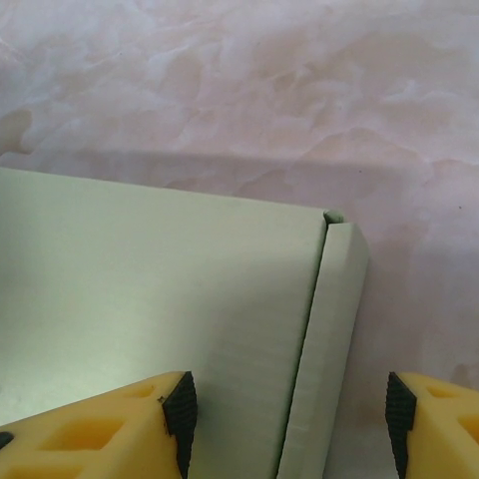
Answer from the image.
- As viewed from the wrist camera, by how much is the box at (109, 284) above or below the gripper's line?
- 15 mm up
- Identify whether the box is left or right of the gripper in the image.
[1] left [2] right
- 1
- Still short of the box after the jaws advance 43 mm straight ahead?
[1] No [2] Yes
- 1
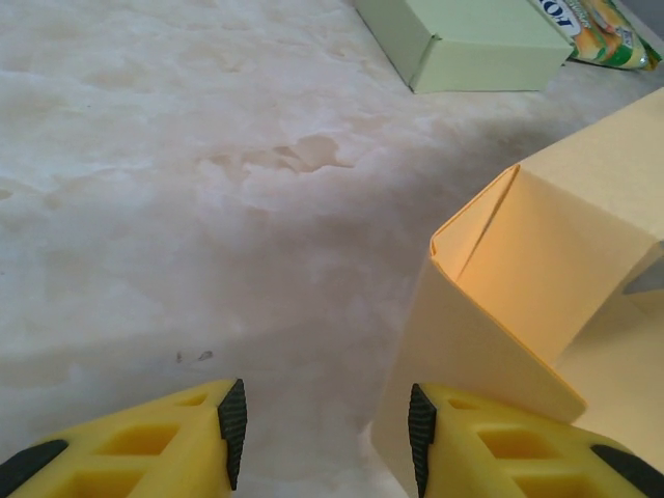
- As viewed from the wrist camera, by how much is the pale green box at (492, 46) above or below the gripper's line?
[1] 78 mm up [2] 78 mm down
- 1
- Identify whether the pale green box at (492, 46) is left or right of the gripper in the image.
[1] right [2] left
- 1
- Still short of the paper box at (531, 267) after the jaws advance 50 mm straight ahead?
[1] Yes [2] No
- 2
